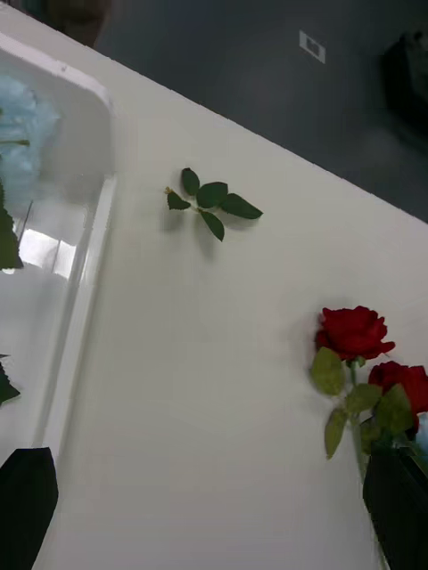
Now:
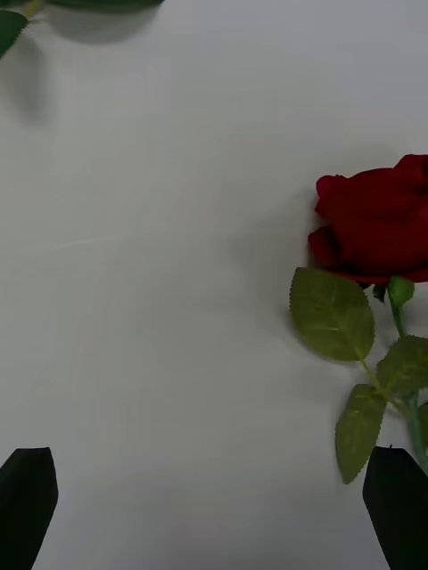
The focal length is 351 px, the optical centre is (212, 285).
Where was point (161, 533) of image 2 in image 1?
[252, 469]
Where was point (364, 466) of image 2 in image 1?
[335, 451]
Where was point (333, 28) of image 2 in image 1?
[325, 239]
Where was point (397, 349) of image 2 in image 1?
[354, 389]
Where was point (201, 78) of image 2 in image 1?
[275, 253]
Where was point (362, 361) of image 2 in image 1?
[337, 395]
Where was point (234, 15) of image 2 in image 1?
[287, 226]
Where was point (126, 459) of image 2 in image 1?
[239, 428]
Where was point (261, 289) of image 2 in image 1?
[296, 355]
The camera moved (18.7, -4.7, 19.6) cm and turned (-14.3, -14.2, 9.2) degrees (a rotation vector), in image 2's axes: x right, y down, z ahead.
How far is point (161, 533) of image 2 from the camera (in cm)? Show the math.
Same point in image 1: (252, 469)
Lens distortion: too large to triangulate
Depth by eye ≈ 18.4 cm
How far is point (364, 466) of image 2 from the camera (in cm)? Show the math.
Same point in image 1: (335, 451)
Lens distortion: small
With the camera's turn undone = (335, 451) rotated by (14.3, 14.2, -9.2) degrees = (450, 338)
Parallax in y = 338 - 466 = -128 px
Pixels from centre = 338 - 285 = 53 px
Depth = (focal length × move down - pixels from centre × move ahead) / parallax = (351 × (-4.7) - 53 × 19.6) / (-128) = (-1649.7 - 1038.8) / (-128) = -2688.5 / (-128) = 21.0 cm
